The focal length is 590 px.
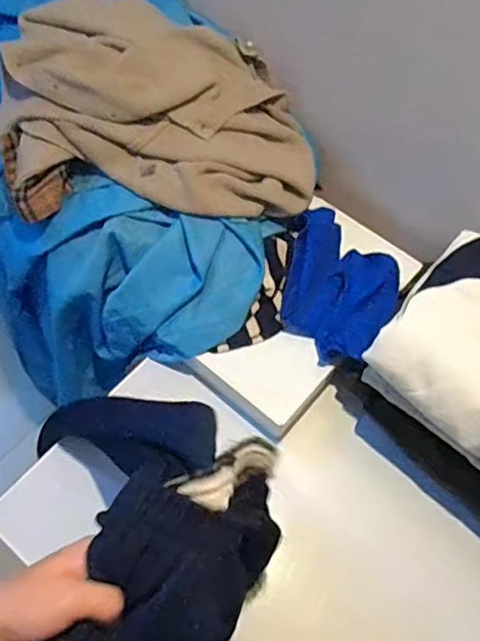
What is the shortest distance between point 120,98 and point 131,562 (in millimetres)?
532

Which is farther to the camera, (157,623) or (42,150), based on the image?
(42,150)

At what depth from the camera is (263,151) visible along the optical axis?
0.729m

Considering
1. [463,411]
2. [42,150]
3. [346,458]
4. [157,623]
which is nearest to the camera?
[157,623]

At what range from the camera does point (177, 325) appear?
2.347ft

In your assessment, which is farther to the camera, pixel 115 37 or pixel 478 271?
pixel 115 37

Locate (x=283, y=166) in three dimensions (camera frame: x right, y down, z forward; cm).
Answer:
(5.3, -19.0, 73.1)

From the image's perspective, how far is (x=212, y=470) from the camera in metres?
0.418

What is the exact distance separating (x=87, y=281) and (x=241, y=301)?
0.194 m

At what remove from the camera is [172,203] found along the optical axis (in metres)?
0.706

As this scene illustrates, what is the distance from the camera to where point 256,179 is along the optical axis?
0.721 meters

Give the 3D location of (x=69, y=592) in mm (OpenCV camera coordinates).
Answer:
(-111, 177, 374)

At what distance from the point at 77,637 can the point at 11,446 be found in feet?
3.875

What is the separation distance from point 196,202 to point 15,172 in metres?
0.221

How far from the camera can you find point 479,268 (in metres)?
0.633

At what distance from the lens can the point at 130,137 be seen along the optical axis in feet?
2.311

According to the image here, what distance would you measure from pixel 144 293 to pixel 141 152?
0.170 m

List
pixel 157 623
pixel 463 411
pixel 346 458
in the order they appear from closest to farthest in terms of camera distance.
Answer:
pixel 157 623 → pixel 463 411 → pixel 346 458

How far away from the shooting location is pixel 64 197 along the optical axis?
71.8cm

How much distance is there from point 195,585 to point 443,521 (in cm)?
43.2

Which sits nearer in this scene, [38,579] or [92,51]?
[38,579]

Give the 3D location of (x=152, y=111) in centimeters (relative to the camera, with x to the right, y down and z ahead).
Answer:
(-10.5, -25.1, 70.9)

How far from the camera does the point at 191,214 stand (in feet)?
2.322
